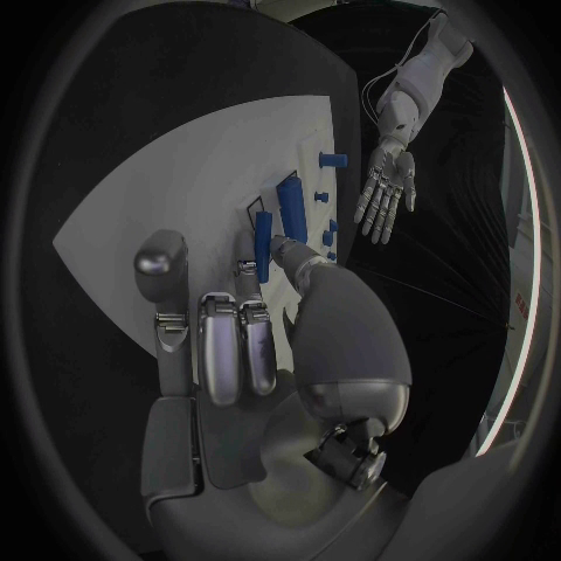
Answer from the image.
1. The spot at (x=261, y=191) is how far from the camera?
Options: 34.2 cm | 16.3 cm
16.3 cm
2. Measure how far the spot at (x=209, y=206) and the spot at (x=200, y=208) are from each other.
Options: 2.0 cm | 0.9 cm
0.9 cm
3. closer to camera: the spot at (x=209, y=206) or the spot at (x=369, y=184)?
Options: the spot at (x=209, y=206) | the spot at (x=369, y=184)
the spot at (x=209, y=206)
